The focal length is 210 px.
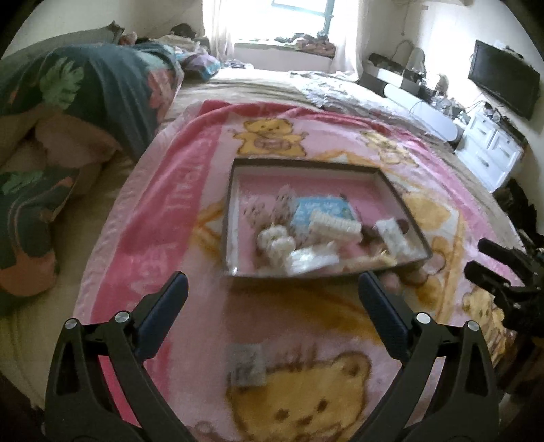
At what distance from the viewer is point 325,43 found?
1991 mm

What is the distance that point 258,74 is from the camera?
3.880ft

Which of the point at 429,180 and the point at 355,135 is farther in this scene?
the point at 355,135

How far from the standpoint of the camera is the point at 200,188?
0.352 metres

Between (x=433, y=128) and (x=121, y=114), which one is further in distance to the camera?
(x=433, y=128)

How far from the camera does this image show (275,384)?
0.158 m

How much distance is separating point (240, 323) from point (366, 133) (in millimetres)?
674

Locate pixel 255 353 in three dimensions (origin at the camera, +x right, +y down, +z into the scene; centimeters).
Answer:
(-1.6, 12.8, 16.7)

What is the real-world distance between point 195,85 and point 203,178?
0.882 m

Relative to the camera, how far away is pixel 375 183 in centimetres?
40.5

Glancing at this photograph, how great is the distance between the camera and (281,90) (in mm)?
893

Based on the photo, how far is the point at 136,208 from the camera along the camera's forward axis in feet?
0.988

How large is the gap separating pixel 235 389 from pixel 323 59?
312.2 centimetres

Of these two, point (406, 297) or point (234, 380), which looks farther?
point (406, 297)

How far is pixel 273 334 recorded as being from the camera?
200 mm

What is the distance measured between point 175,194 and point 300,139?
1.122 ft

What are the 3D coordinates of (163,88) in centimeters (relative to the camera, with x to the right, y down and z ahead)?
(-25.1, -29.6, 37.1)
